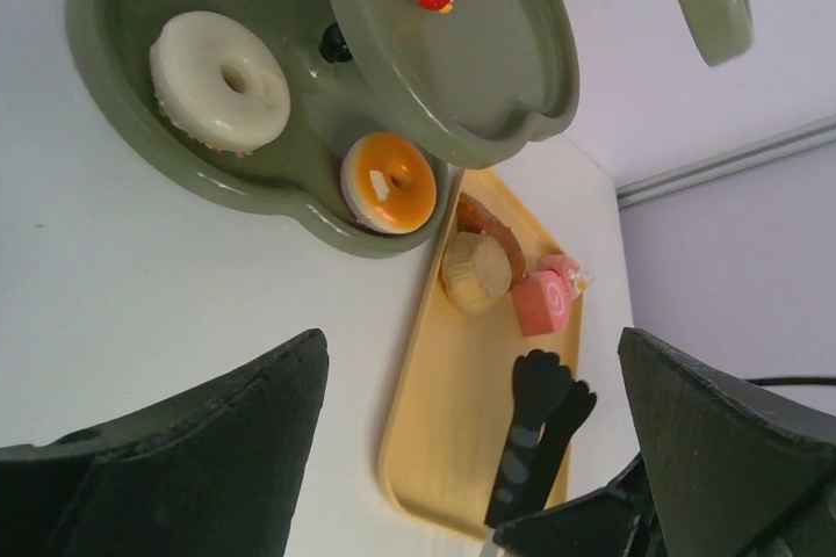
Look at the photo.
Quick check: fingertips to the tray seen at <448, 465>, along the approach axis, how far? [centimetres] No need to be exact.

4 cm

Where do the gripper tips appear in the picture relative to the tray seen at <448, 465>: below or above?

above

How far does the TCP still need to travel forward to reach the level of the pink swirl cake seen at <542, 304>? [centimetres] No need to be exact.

19 cm

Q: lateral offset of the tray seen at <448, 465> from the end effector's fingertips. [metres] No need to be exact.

0.02 m to the left

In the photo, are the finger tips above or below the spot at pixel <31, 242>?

below

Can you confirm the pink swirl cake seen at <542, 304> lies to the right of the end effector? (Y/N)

Y

